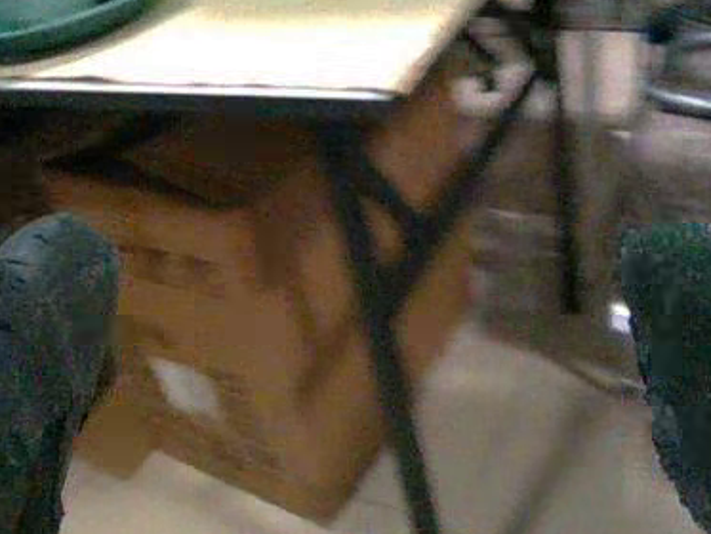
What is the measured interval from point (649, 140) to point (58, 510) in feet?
2.840

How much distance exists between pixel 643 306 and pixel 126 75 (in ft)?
1.602

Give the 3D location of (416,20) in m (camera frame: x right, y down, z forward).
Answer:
(0.041, -0.165, 0.503)

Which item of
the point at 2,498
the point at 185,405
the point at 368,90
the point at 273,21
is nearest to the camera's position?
the point at 2,498

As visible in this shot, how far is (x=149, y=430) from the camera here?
1.092m

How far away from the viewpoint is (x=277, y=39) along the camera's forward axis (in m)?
0.522

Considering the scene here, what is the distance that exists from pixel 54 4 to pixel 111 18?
6.1 centimetres

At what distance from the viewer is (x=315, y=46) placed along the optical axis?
1.629ft

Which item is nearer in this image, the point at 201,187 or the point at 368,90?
the point at 368,90

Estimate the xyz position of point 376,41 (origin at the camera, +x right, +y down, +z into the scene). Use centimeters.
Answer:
(1.4, -14.5, 48.5)

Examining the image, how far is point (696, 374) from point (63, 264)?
70 millimetres

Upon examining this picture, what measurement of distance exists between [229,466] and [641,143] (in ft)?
2.074

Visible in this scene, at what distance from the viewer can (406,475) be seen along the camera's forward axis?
710mm

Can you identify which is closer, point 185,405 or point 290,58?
point 290,58

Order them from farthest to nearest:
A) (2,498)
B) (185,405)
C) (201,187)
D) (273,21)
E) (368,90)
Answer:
(185,405) > (201,187) > (273,21) > (368,90) > (2,498)

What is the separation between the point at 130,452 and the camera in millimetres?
1114

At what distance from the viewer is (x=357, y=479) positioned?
3.214ft

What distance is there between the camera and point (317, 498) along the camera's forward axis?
3.035 feet

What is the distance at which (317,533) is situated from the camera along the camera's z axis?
967 mm

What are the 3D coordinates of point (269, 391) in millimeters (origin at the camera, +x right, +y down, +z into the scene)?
(-93, 134, 849)

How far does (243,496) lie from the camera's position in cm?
103.5

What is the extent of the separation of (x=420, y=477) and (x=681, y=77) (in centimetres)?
57.7
